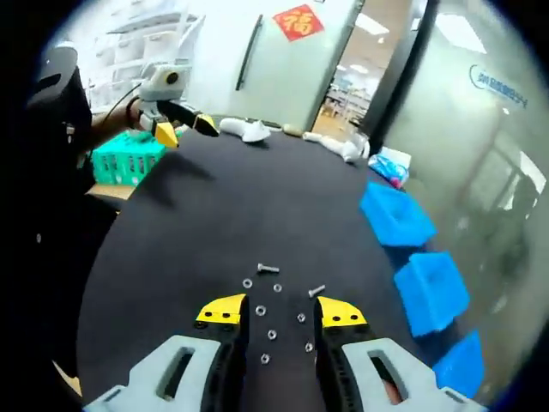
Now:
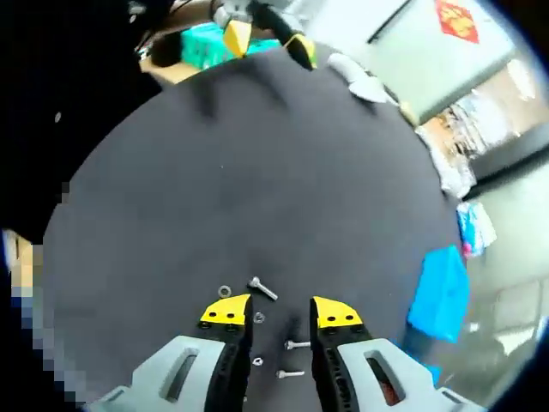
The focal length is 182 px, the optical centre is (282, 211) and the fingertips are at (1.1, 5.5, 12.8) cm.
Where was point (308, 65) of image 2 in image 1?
[215, 133]
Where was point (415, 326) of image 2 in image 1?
[391, 244]
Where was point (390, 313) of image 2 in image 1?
[365, 253]
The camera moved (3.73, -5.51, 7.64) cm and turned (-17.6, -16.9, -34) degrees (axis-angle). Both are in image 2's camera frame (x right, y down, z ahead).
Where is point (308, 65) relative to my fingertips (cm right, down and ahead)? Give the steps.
Same point in image 1: (215, 133)
Lens distortion: too large to triangulate
Depth ≈ 15.4 cm
Right of the camera ≈ 2.9 cm
Down from the camera ≈ -16.4 cm
From the fingertips = (right, down, depth) − fingertips = (2.9, -16.4, 15.4) − (1.1, 5.5, 12.8) = (1.8, -21.9, 2.6) cm
If I closed now, would that point be between the fingertips? no
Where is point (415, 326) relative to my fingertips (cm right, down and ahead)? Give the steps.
Same point in image 1: (391, 244)
Lens distortion: too large to triangulate
Depth ≈ 16.3 cm
Right of the camera ≈ 18.5 cm
Down from the camera ≈ 16.0 cm
From the fingertips = (right, down, depth) − fingertips = (18.5, 16.0, 16.3) − (1.1, 5.5, 12.8) = (17.4, 10.5, 3.5) cm
If I closed now, would that point be between the fingertips? no
